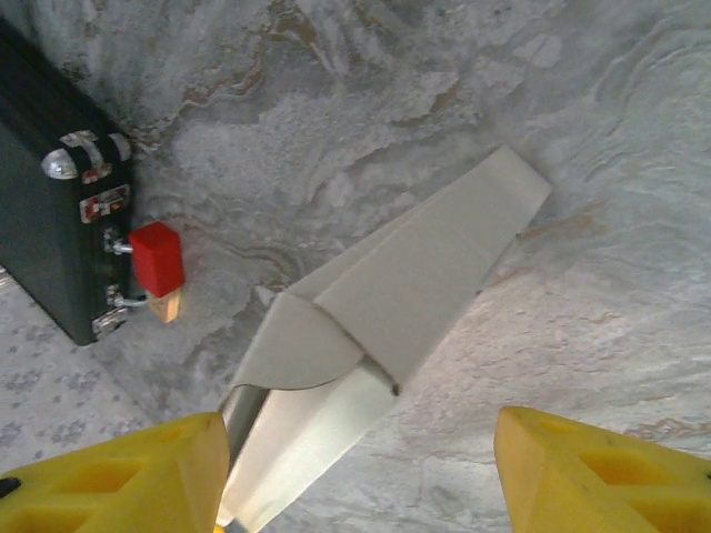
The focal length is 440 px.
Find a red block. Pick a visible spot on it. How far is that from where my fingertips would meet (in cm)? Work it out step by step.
Where the fingertips would meet: pixel (361, 431), depth ≈ 9.3 cm
Red block: pixel (157, 243), depth ≈ 36.7 cm
Forward = object depth - fingertip depth = 36.7 - 9.3 = 27.4 cm
Right of the fingertips ≈ -17.1 cm
Down from the fingertips ≈ -5.5 cm
Straight-line distance = √(forward² + right² + down²) = √(27.4² + (-17.1)² + (-5.5)²) = 32.8 cm
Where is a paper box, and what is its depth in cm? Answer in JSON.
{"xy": [341, 341], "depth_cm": 9.8}
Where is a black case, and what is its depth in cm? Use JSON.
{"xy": [64, 158], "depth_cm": 30.5}
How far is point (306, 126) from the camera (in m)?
0.241
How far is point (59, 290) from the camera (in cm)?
43.4
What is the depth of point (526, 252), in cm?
20.4
